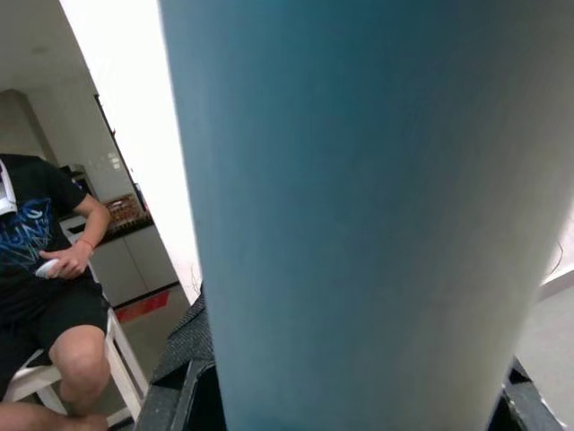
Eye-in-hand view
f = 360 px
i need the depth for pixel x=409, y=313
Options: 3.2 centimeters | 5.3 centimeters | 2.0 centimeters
5.3 centimeters
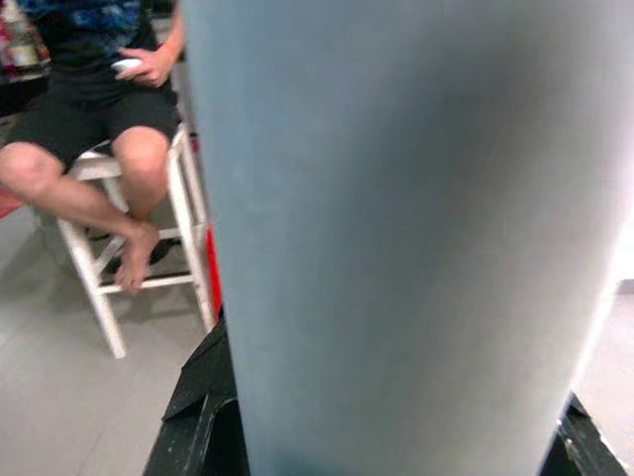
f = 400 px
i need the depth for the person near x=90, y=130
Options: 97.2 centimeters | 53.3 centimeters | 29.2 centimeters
97.2 centimeters
